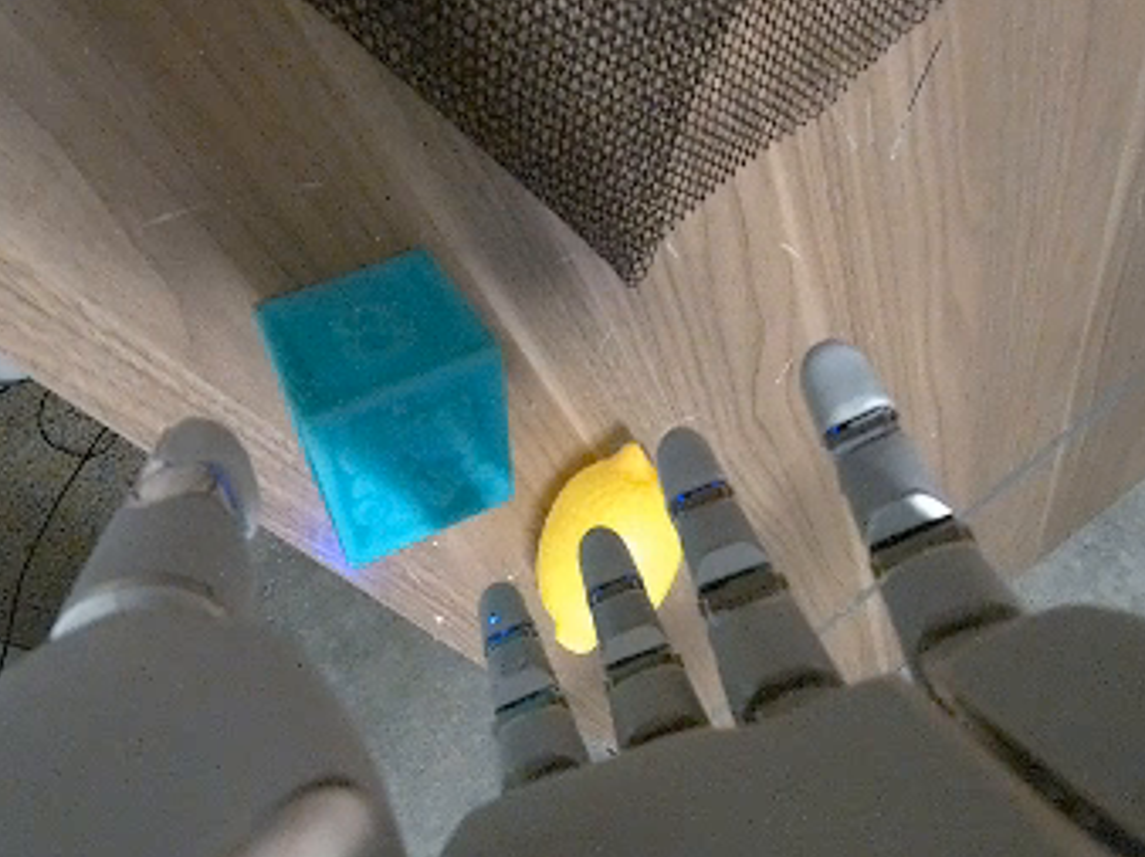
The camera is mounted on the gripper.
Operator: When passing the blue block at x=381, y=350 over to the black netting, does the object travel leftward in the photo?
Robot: no
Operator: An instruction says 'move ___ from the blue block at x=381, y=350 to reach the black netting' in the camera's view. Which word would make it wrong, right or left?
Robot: left
